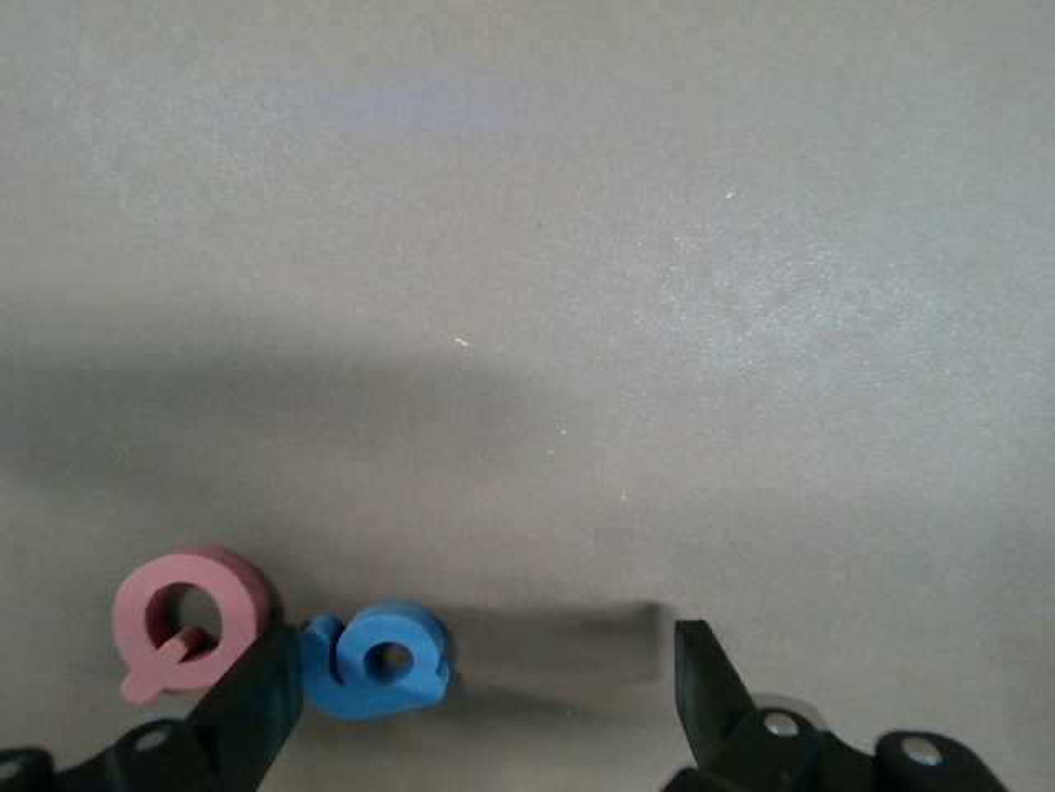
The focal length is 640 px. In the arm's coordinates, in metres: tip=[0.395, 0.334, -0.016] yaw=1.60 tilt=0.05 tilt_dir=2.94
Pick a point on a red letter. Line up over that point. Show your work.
Red letter: pixel (192, 617)
Going straight down, the gripper lands at: (489, 631)
Offset right in the image ≈ -0.071 m
Offset up in the image ≈ 0.009 m
Image right, in the arm's axes = (cos(yaw), sin(yaw)) = (cos(1.60), sin(1.60)) = (-0.029, 1.000)
Image up, in the arm's axes = (-sin(yaw), cos(yaw)) = (-1.000, -0.029)
Move = offset right × image right + offset up × image up = -0.071 × (-0.029, 1.000) + 0.009 × (-1.000, -0.029) = (-0.007, -0.071) m
New position = tip + move = (0.395, 0.334) + (-0.007, -0.071) = (0.388, 0.263) m
Length of the move = √((-0.007)² + (-0.071)²) = 0.071 m
Lined up before moving (within 0.02 m)? 0.071 ≥ 0.02, so no
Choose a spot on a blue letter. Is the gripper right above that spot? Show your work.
Blue letter: pixel (384, 659)
Going straight down, the gripper lands at: (489, 631)
Offset right in the image ≈ -0.025 m
Offset up in the image ≈ -0.001 m
Image right, in the arm's axes = (cos(yaw), sin(yaw)) = (cos(1.60), sin(1.60)) = (-0.029, 1.000)
Image up, in the arm's axes = (-sin(yaw), cos(yaw)) = (-1.000, -0.029)
Move = offset right × image right + offset up × image up = -0.025 × (-0.029, 1.000) + (-0.001) × (-1.000, -0.029) = (0.002, -0.025) m
New position = tip + move = (0.395, 0.334) + (0.002, -0.025) = (0.397, 0.309) m
Length of the move = √(0.002² + (-0.025)²) = 0.025 m
Lined up (within 0.02 m)? 0.025 ≥ 0.02, so no
